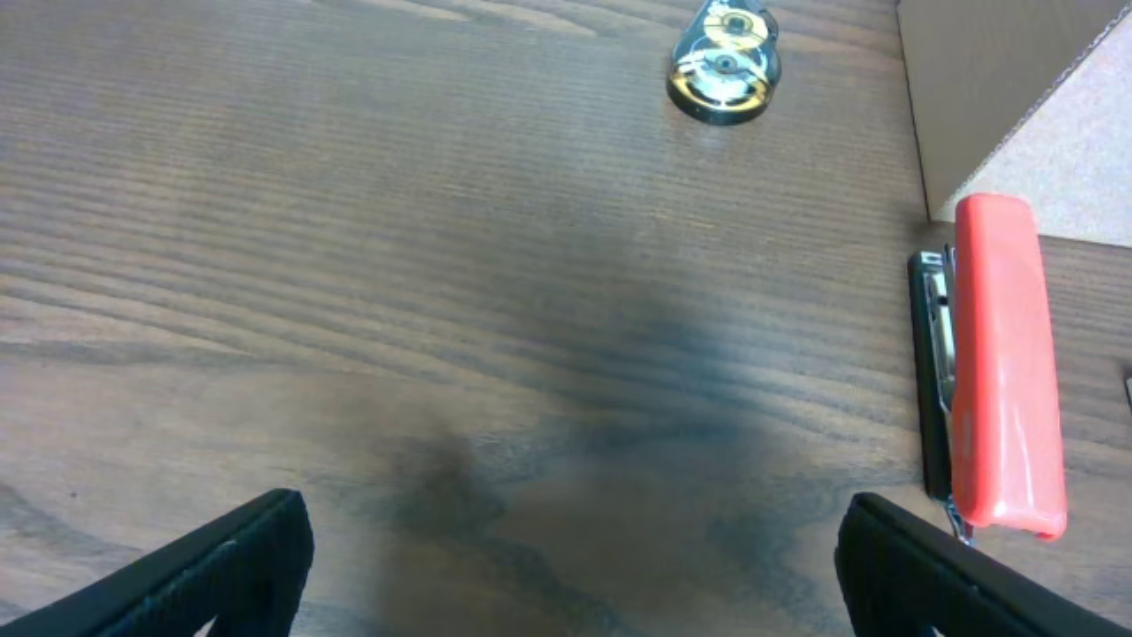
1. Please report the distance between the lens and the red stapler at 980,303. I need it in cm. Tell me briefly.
From where the picture was taken, the red stapler at 980,303 is about 16.4 cm away.
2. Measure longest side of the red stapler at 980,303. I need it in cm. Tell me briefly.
Judging from the image, the red stapler at 980,303 is about 9.7 cm long.
